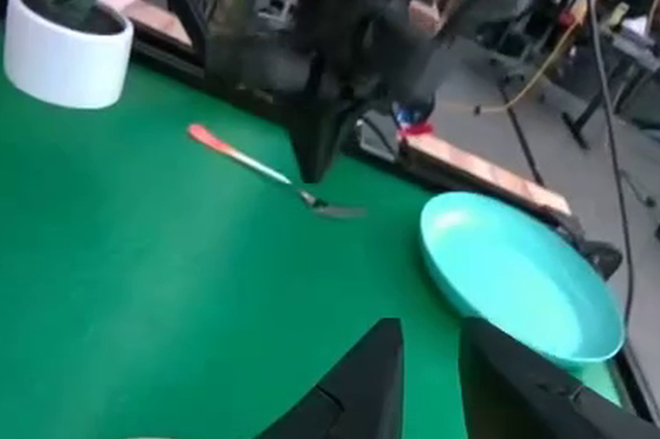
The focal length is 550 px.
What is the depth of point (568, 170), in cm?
344.8
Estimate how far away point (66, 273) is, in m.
0.355
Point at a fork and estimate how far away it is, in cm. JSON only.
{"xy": [201, 133], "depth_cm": 54.0}
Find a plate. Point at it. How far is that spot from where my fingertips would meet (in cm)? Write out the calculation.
Where the fingertips would meet: pixel (445, 350), depth ≈ 10.9 cm
Plate: pixel (516, 280), depth ≈ 59.5 cm
Ahead = object depth - fingertip depth = 59.5 - 10.9 = 48.6 cm
Right of the fingertips ≈ 12.4 cm
Down from the fingertips ≈ 0.7 cm
Distance = √(ahead² + right² + down²) = √(48.6² + 12.4² + 0.7²) = 50.2 cm
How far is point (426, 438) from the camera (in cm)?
38.7
